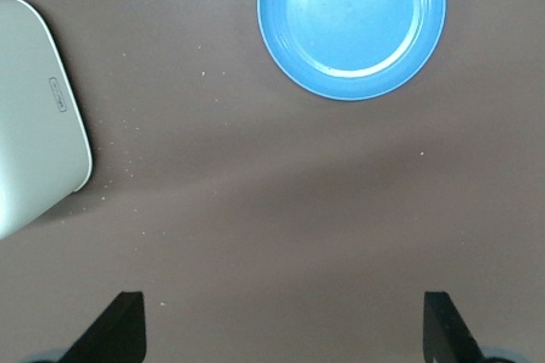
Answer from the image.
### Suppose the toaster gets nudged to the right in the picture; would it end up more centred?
yes

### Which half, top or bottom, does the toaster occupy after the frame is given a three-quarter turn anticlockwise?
top

